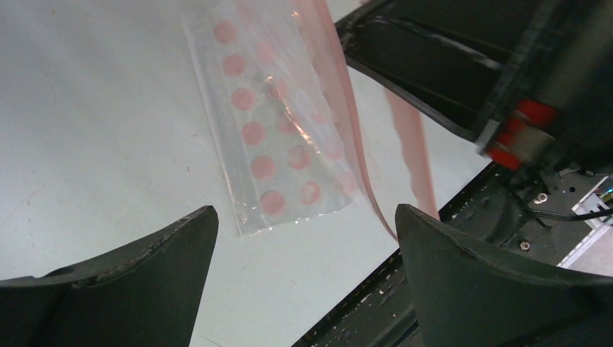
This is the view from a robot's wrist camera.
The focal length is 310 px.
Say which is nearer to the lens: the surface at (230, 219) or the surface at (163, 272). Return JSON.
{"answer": "surface at (163, 272)"}

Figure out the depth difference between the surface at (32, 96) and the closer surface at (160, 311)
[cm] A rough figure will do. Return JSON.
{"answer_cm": 24}

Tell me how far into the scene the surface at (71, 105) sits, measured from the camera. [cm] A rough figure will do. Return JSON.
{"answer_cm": 34}

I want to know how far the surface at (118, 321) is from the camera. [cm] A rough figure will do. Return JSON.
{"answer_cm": 7}

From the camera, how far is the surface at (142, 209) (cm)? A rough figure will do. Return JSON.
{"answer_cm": 34}

